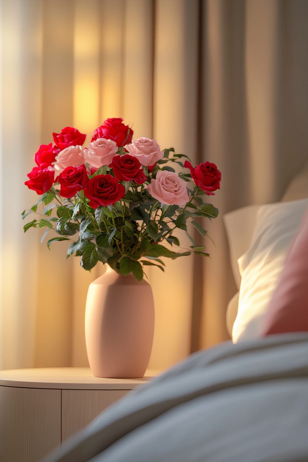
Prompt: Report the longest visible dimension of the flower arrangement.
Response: 0.41 m

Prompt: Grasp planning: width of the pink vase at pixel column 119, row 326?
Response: 0.14 m

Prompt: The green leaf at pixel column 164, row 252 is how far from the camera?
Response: 1.52 m

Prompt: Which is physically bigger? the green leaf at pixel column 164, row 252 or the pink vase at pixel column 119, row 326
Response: the pink vase

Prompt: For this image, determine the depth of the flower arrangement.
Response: 1.40 m

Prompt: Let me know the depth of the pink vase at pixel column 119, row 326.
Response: 1.48 m

